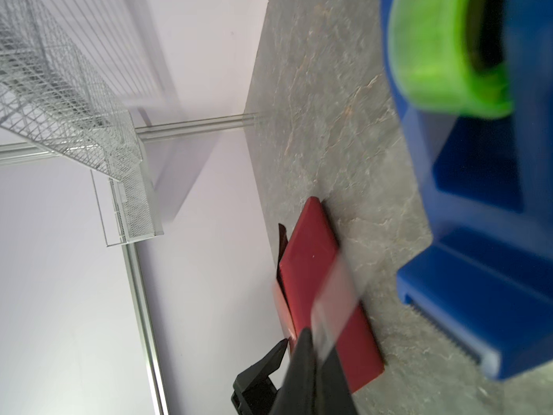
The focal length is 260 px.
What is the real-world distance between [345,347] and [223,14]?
1.583 ft

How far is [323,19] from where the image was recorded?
23.6 cm

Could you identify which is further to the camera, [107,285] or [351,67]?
[107,285]

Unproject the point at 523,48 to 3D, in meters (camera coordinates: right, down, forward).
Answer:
(0.050, -0.030, 0.045)

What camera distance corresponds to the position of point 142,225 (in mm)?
693

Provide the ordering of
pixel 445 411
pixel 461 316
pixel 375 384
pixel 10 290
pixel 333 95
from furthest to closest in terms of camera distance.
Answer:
pixel 10 290
pixel 375 384
pixel 333 95
pixel 445 411
pixel 461 316

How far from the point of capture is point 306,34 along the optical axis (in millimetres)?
277

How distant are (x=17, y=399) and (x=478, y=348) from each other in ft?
3.468

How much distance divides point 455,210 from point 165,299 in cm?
88.4

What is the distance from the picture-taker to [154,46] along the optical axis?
0.488 m

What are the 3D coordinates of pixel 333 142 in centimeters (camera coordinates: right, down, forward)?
(6.2, -6.6, 27.3)

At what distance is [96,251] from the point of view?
81.1 centimetres

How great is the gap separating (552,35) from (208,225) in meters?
0.871

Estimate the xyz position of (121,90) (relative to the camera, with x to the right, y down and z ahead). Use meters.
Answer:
(-0.330, -0.240, 0.615)

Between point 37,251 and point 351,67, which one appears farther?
point 37,251

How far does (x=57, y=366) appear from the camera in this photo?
790mm

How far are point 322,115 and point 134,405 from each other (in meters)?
0.901

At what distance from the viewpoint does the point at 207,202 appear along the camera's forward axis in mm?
872

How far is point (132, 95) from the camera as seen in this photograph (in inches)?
25.21

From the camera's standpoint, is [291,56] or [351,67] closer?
[351,67]

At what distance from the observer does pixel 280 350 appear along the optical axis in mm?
381

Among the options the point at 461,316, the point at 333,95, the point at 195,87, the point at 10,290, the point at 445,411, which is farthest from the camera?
the point at 10,290

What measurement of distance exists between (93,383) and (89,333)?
0.120 meters
